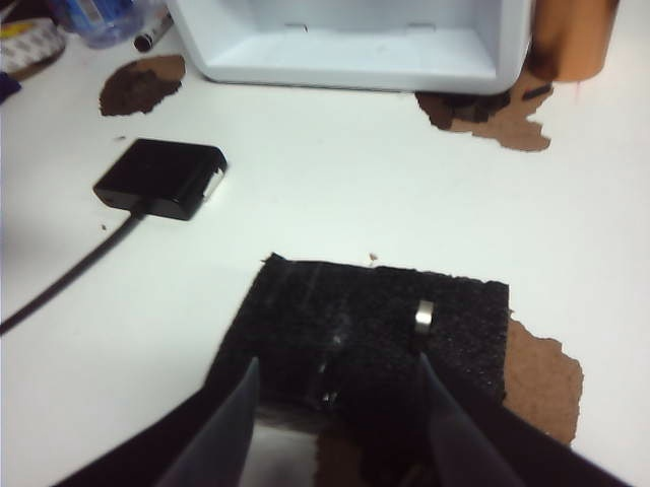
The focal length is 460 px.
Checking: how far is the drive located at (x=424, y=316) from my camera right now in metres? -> 0.171 m
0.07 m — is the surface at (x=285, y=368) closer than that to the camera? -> No
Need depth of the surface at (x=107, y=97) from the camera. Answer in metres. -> 0.410 m
